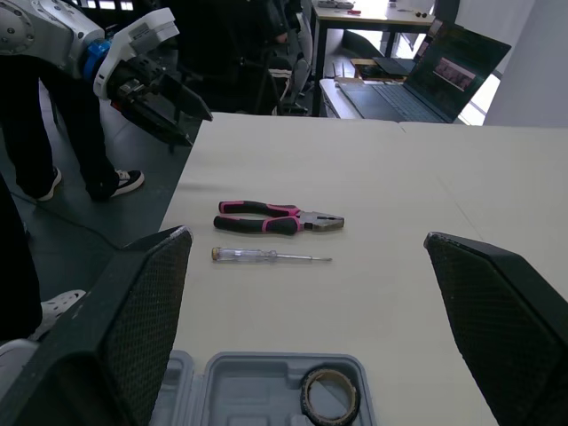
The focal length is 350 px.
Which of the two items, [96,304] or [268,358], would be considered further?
[268,358]

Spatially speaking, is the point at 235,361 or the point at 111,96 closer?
the point at 235,361

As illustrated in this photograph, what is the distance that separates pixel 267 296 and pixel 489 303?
271mm

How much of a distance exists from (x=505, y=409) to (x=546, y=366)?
0.67 inches

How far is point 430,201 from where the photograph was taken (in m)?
0.475

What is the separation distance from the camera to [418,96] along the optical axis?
1.062 meters

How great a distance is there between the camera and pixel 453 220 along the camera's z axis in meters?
0.444

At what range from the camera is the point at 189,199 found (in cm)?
45.8

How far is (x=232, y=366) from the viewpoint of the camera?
26.3cm

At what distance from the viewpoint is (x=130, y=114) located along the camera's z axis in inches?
14.99

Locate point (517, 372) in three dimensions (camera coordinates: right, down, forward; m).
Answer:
(0.045, 0.030, 0.066)

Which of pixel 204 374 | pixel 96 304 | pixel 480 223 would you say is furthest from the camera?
pixel 480 223

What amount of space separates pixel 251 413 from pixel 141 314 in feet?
0.684

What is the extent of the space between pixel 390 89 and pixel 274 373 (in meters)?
1.070

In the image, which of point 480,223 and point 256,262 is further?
point 480,223

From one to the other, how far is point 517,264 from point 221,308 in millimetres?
279

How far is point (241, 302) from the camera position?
326mm

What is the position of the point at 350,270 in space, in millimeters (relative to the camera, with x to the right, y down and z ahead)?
(69, 57, 363)

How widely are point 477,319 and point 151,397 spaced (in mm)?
73

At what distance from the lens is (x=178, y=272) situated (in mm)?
91

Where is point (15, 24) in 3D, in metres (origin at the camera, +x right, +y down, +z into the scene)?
(-0.259, -0.185, 0.332)

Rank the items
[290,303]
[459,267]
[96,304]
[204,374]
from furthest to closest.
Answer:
[290,303]
[204,374]
[459,267]
[96,304]

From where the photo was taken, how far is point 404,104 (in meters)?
1.018
